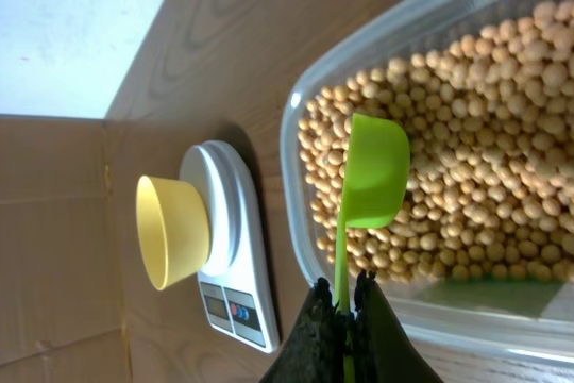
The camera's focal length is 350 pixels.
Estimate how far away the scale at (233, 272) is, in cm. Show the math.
True size ≈ 21.5 cm
Edge pixels: (210, 142), (246, 343)
Apparent size = √((246 - 210)² + (343 - 142)²) = 204 px
Distance = focal length × true size / apparent size = 350 × 21.5 / 204 = 36.9 cm
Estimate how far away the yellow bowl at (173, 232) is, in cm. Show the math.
True size ≈ 9.9 cm
Edge pixels: (164, 179), (182, 278)
Apparent size = √((182 - 164)² + (278 - 179)²) = 101 px
Distance = focal length × true size / apparent size = 350 × 9.9 / 101 = 34.3 cm
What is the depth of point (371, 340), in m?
0.063
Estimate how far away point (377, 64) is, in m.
0.140
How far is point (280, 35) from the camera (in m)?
0.301
